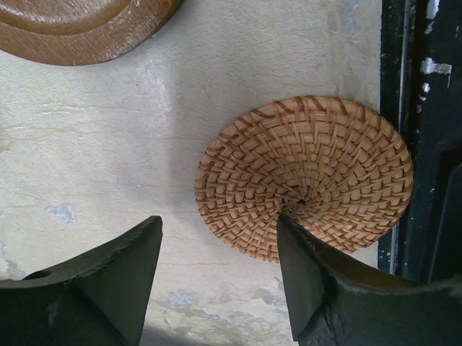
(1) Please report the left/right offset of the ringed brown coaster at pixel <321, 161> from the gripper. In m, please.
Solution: 0.048 right
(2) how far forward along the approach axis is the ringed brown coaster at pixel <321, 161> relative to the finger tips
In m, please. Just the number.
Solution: 0.009
